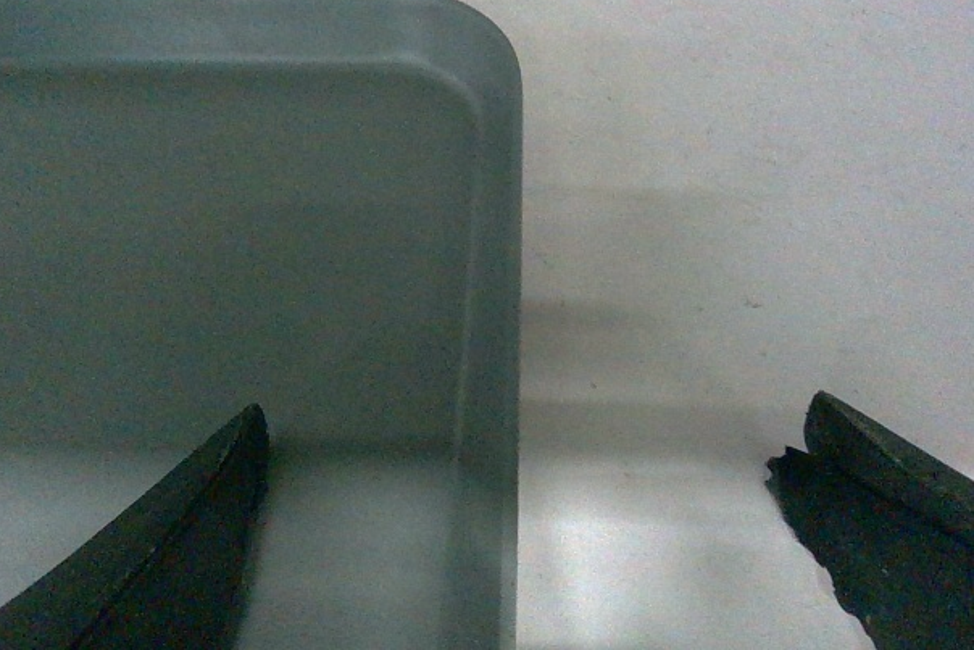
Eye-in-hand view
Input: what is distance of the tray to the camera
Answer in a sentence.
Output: The camera's distance to the tray comes out to 5.4 inches.
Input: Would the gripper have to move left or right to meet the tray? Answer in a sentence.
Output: With respect to the fingers, the tray is located on the left.
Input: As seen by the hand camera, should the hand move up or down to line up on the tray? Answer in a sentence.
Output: In image space, the end effector points at the tray after moving up.
